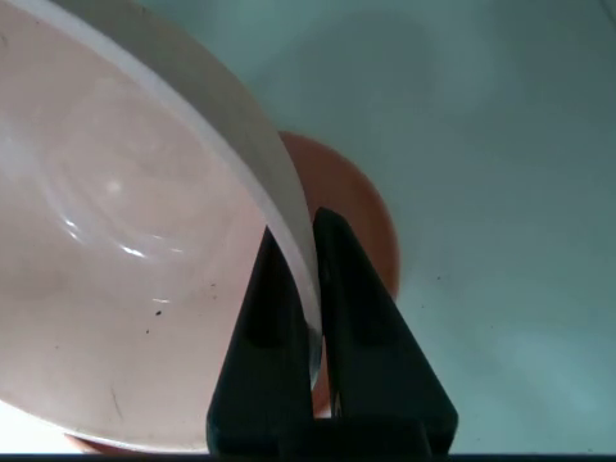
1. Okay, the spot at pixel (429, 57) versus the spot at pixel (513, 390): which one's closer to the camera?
Of the spot at pixel (429, 57) and the spot at pixel (513, 390), the lower depth value goes to the spot at pixel (513, 390).
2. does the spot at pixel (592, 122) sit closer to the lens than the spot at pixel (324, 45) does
Yes
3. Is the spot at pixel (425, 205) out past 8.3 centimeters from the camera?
Yes
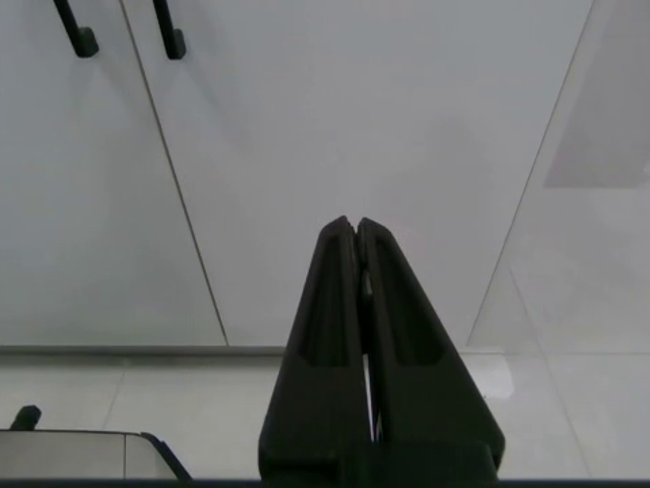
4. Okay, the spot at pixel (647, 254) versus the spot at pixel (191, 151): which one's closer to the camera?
Of the spot at pixel (647, 254) and the spot at pixel (191, 151), the lower depth value goes to the spot at pixel (191, 151).
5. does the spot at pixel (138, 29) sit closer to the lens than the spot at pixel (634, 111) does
Yes
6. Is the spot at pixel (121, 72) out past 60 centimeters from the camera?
No
